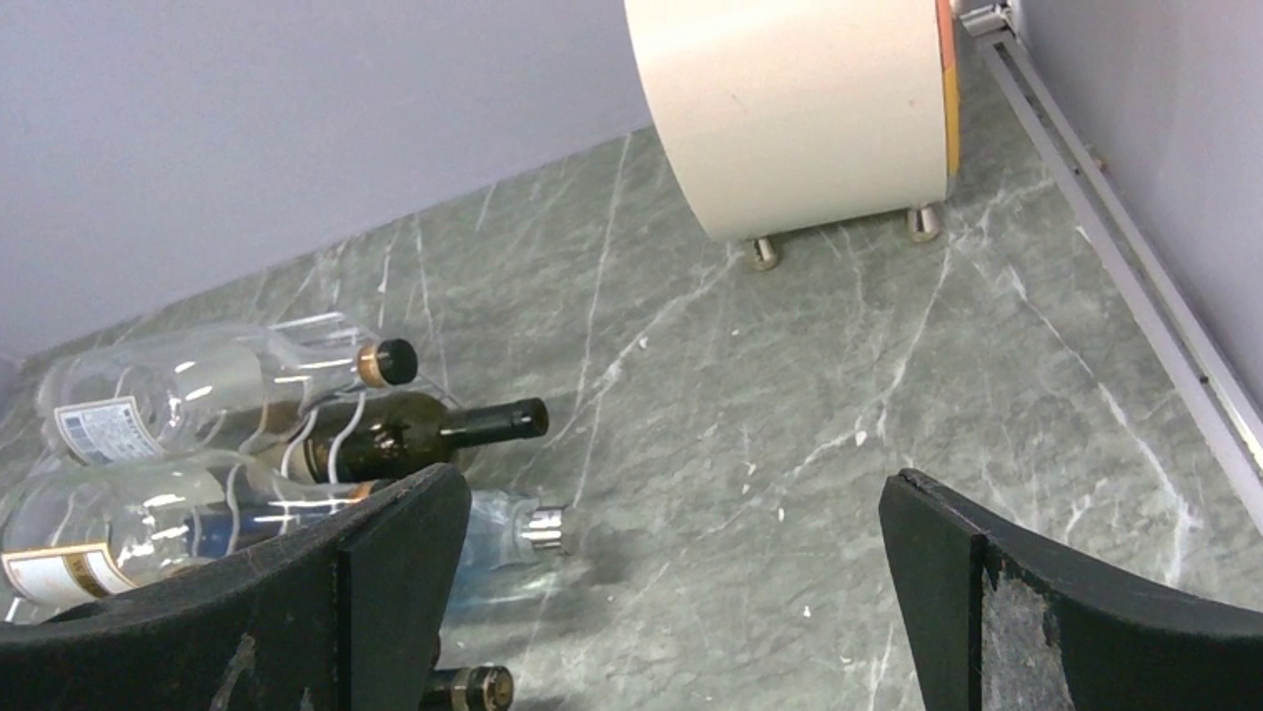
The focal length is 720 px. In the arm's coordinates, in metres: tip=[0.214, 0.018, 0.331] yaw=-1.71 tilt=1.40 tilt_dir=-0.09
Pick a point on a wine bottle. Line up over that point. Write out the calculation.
Wine bottle: pixel (213, 387)
Spot straight below the gripper: (849, 696)
Offset right in the picture ≈ -0.372 m
Offset up in the picture ≈ 0.177 m
Picture right, in the arm's axes = (cos(yaw), sin(yaw)) = (cos(-1.71), sin(-1.71)) = (-0.139, -0.990)
Picture up, in the arm's axes = (-sin(yaw), cos(yaw)) = (0.990, -0.139)
Move = offset right × picture right + offset up × picture up = -0.372 × (-0.139, -0.990) + 0.177 × (0.990, -0.139) = (0.227, 0.344) m
Target = tip + move = (0.214, 0.018) + (0.227, 0.344) = (0.441, 0.362) m
Length of the move = √(0.227² + 0.344²) = 0.412 m
Lined up before the move (within 0.02 m)? 0.412 ≥ 0.02, so no
